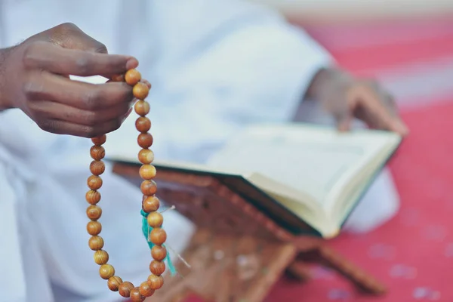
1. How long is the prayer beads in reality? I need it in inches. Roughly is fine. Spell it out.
Eight inches.
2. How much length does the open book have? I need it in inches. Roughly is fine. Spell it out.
Twelve inches.
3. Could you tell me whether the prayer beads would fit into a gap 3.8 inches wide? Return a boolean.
True
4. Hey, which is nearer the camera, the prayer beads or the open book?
The prayer beads.
